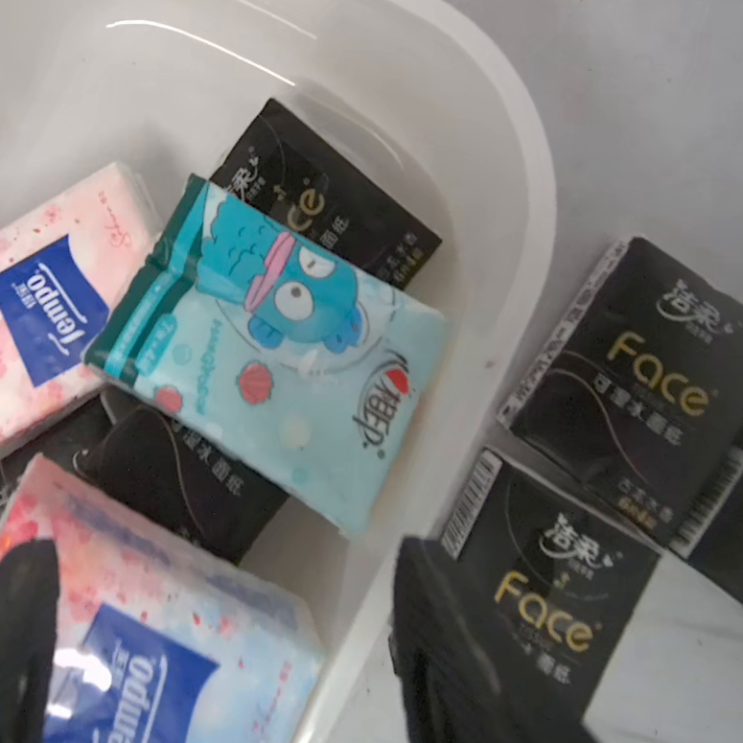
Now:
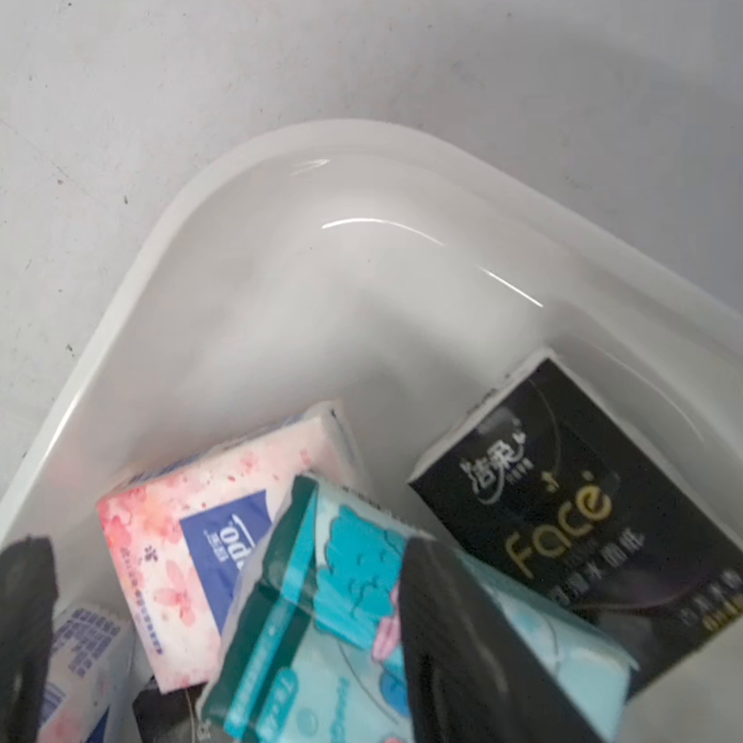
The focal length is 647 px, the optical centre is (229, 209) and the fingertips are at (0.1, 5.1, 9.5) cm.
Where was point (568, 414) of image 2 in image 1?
[288, 134]
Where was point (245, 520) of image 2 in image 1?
[51, 264]
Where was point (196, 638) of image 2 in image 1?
[8, 388]
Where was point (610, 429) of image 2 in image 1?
[319, 142]
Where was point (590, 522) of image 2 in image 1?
[310, 218]
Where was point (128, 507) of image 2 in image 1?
out of view
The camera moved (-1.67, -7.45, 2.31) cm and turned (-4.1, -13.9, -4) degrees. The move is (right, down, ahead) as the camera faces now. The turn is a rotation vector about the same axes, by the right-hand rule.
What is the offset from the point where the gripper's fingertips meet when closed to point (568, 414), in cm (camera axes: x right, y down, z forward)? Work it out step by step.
Match in image 1: (288, 134)
Lens distortion: small
Corrected for the turn = (288, 134) rotated by (4.1, 13.9, 4) degrees = (462, 91)
Shift in y = 91 - 414 = -323 px
Pixels from centre = 91 - 209 = -118 px
Depth = (focal length · move down - pixels from centre · move ahead) / shift = (647 · (-7.45) - (-118) · 2.31) / (-323) = (-4820.15 - (-272.58)) / (-323) = -4547.57 / (-323) = 14.1 cm
Right of the camera ≈ 7.4 cm
Down from the camera ≈ 4.2 cm
From the fingertips = (right, down, depth) - fingertips = (7.4, 4.2, 14.1) - (0.1, 5.1, 9.5) = (7.3, -0.9, 4.6) cm
Is that point where the fingertips would close? no
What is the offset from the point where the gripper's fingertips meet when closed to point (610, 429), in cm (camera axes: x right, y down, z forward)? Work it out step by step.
Match in image 1: (319, 142)
Lens distortion: small
Corrected for the turn = (319, 142) rotated by (4.1, 13.9, 4) degrees = (497, 101)
Shift in y = 101 - 429 = -328 px
Pixels from centre = 101 - 209 = -108 px
Depth = (focal length · move down - pixels from centre · move ahead) / shift = (647 · (-7.45) - (-108) · 2.31) / (-328) = (-4820.15 - (-249.48)) / (-328) = -4570.67 / (-328) = 13.9 cm
Right of the camera ≈ 8.2 cm
Down from the camera ≈ 4.4 cm
From the fingertips = (right, down, depth) - fingertips = (8.2, 4.4, 13.9) - (0.1, 5.1, 9.5) = (8.1, -0.7, 4.4) cm
Is that point where the fingertips would close? no
